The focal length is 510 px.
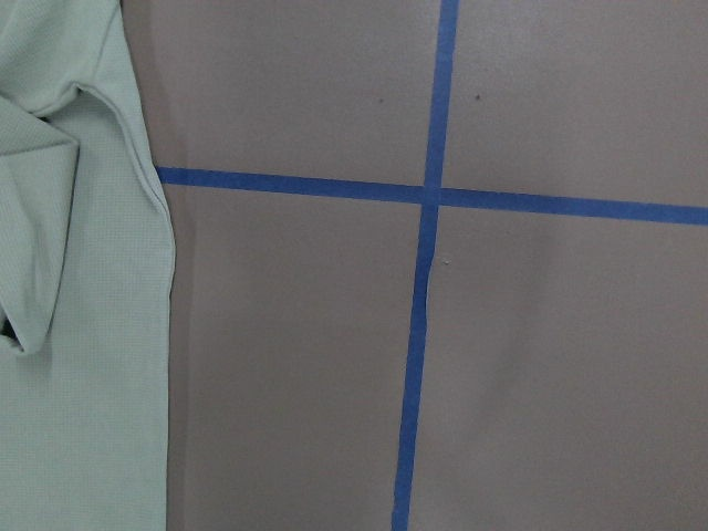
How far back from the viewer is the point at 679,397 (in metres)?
0.286

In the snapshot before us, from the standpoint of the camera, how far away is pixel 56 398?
1.005 feet

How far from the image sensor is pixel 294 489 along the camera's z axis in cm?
30.2

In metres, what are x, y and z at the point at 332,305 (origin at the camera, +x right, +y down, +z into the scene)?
(-0.013, 0.024, 0.298)

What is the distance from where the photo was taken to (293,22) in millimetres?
295

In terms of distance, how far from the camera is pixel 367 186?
0.295m

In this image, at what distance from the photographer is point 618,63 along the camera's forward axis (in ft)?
0.932

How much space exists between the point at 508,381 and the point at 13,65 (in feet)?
1.132

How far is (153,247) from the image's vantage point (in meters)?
0.298

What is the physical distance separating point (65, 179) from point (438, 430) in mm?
262

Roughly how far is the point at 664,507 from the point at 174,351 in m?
0.296

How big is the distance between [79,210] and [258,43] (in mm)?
143

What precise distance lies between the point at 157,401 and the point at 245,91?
0.622 ft

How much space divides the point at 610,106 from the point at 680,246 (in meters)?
0.087

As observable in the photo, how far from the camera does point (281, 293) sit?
0.983ft

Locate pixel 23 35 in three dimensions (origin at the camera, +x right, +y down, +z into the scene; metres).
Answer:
(-0.197, -0.136, 0.303)

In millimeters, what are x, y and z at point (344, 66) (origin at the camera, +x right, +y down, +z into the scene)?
(-6, -113, 294)

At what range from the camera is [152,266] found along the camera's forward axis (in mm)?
299
